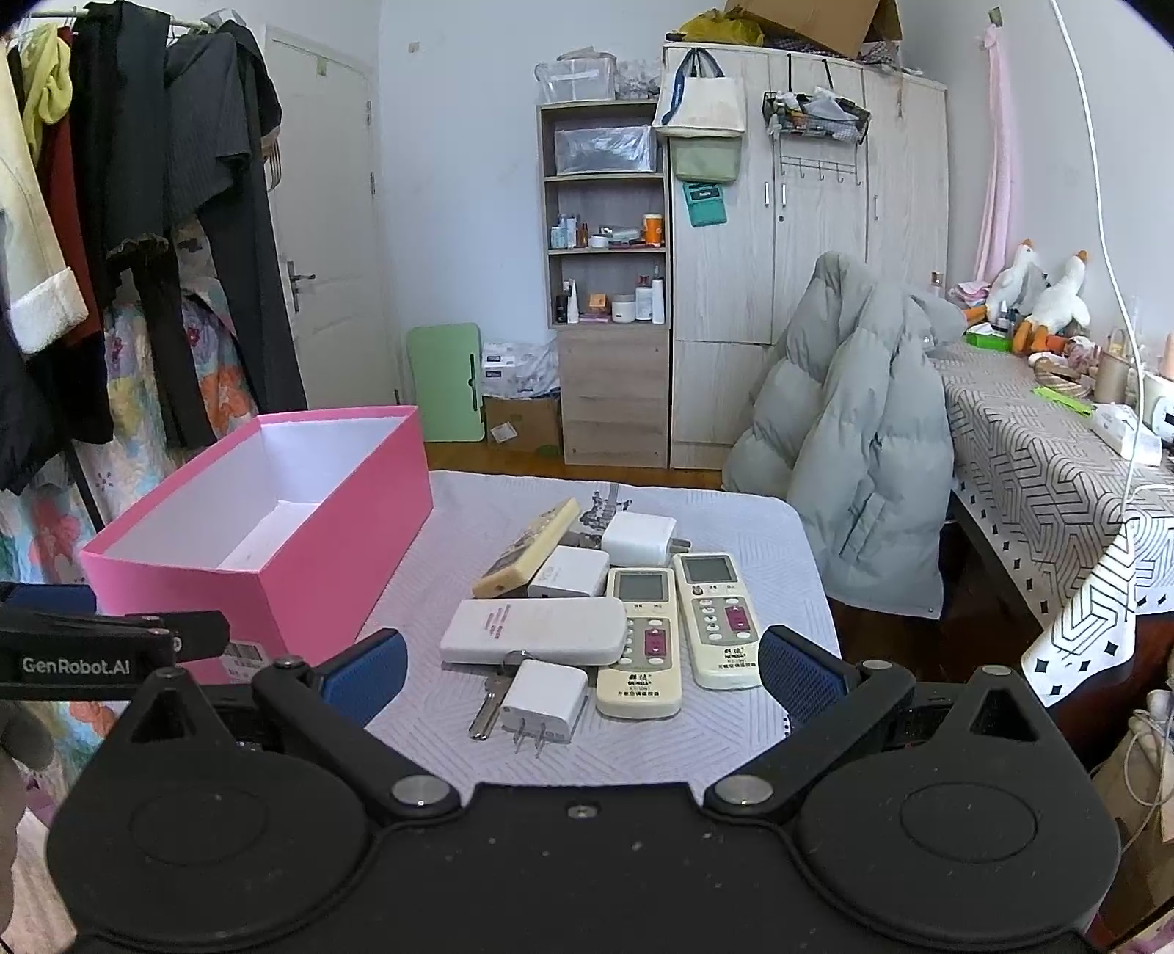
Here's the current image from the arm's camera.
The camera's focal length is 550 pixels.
- Width of the white plug please. Round it.
- 4cm
- The white plug is how far from the camera? Round it.
- 30cm
- Which is farther from the spot the photo was taken from, the grey puffer jacket or the white remote at (535, 630)?
- the grey puffer jacket
